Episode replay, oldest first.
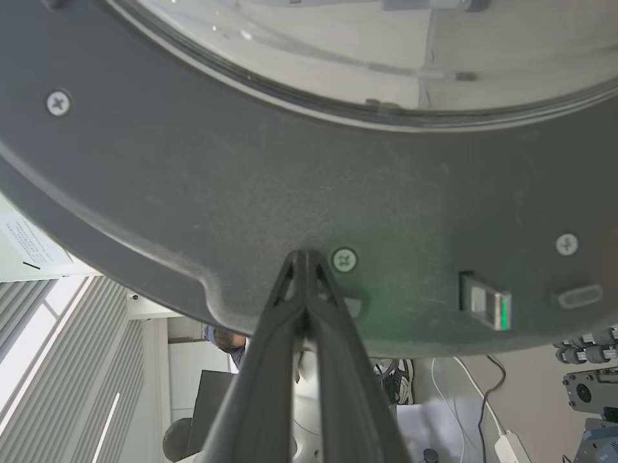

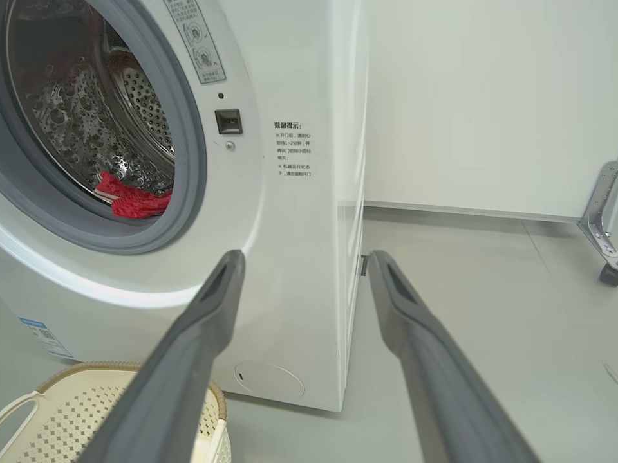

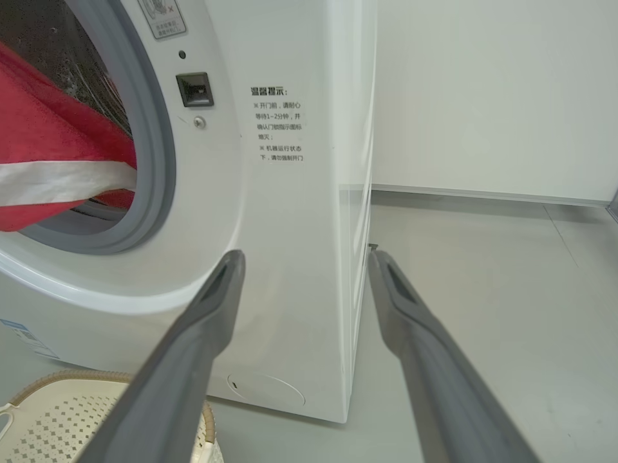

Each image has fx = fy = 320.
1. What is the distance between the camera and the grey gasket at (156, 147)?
22.5 cm.
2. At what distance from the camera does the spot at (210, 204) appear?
25.1 cm.
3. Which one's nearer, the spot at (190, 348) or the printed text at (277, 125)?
The spot at (190, 348).
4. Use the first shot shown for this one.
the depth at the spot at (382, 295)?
11.6 cm.
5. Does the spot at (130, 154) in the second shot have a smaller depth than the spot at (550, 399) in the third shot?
No.
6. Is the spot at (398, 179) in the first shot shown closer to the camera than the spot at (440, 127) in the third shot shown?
Yes.
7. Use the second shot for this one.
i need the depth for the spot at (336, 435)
46.5 cm.
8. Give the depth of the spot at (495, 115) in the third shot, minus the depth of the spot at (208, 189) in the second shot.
36.0 cm.
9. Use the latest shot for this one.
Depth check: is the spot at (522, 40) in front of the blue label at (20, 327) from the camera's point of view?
No.
